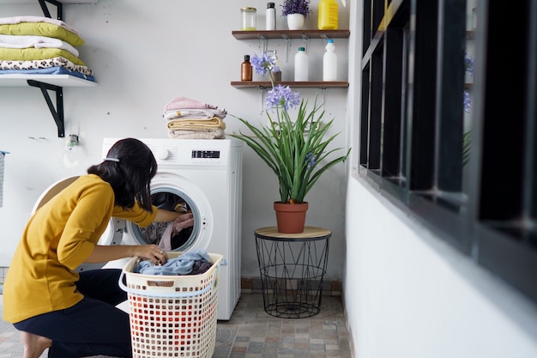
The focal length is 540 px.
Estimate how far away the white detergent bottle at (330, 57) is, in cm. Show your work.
Edges: (330, 38), (330, 81)
Actual size ≈ 25.3 cm
Apparent size = 81 - 38 = 43 px
Distance from the camera = focal length * actual size / apparent size = 540 * 25.3 / 43 = 317.7 cm
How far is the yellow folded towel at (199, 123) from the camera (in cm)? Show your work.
Edges: (167, 124), (224, 123)
Actual size ≈ 31.2 cm
Apparent size = sqrt((224 - 167)^2 + (124 - 123)^2) = 57 px
Distance from the camera = focal length * actual size / apparent size = 540 * 31.2 / 57 = 295.6 cm
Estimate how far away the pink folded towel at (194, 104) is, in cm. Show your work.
Edges: (165, 107), (217, 106)
Actual size ≈ 28.6 cm
Apparent size = sqrt((217 - 165)^2 + (107 - 106)^2) = 52 px
Distance from the camera = focal length * actual size / apparent size = 540 * 28.6 / 52 = 297.0 cm
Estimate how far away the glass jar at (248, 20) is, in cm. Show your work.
Edges: (248, 6), (248, 30)
Actual size ≈ 14.4 cm
Apparent size = 30 - 6 = 24 px
Distance from the camera = focal length * actual size / apparent size = 540 * 14.4 / 24 = 324.0 cm
